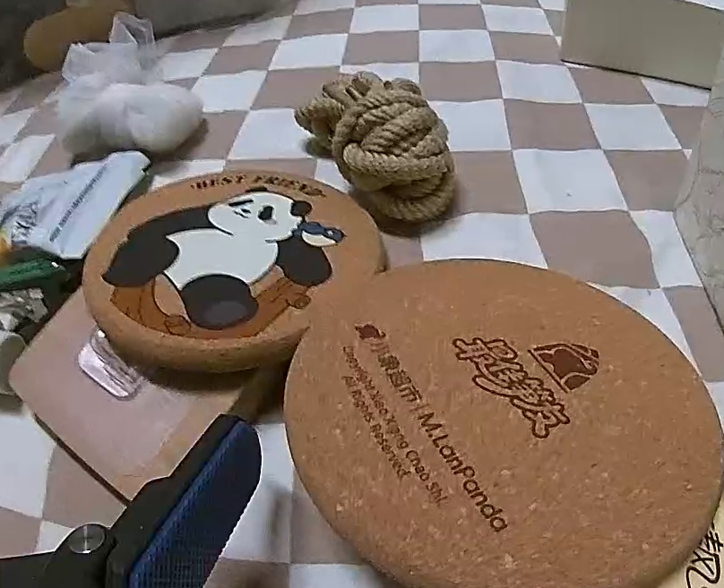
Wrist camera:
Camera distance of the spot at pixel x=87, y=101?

0.215 m

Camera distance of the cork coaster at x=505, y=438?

0.100 m

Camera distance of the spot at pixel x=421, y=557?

0.087 m

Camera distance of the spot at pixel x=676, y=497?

0.087 m

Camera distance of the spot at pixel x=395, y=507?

0.093 m

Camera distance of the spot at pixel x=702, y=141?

0.152 m

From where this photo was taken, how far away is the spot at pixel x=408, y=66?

0.259 m

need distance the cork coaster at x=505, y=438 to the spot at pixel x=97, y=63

0.233 m

